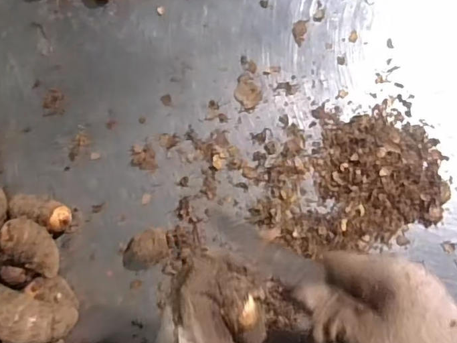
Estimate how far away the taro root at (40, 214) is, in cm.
53.5
